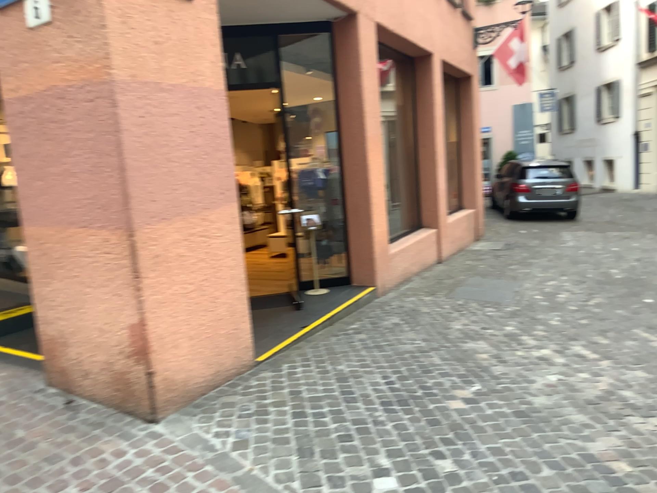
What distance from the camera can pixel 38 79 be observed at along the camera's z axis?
3.00 metres

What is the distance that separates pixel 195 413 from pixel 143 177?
1.35 meters

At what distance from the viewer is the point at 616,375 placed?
3.71m

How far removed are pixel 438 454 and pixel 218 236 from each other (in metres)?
1.87

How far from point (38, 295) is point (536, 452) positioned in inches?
117

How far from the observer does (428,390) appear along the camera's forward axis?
3379mm

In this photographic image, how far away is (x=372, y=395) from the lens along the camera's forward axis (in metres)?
3.29

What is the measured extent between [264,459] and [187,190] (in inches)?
63.1

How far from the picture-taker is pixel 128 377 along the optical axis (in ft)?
9.92

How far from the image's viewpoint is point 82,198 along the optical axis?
9.76 feet

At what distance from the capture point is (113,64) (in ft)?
9.04

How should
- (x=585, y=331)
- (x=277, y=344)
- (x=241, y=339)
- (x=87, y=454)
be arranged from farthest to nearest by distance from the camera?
(x=585, y=331)
(x=277, y=344)
(x=241, y=339)
(x=87, y=454)

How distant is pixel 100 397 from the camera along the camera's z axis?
3.20m

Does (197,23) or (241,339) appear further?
(241,339)

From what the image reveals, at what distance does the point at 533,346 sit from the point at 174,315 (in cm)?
282

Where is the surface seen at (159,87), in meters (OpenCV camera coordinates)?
(-0.92, -0.89, 3.04)

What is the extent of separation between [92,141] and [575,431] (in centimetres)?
297

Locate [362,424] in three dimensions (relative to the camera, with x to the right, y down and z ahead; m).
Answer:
(0.21, 0.95, 2.92)

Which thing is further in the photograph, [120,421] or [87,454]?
[120,421]

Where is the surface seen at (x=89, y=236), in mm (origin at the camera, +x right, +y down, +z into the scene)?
(-1294, -58, 3016)

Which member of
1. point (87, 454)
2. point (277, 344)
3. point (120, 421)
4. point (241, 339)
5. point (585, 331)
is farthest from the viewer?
point (585, 331)

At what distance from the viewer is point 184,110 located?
3.22 metres
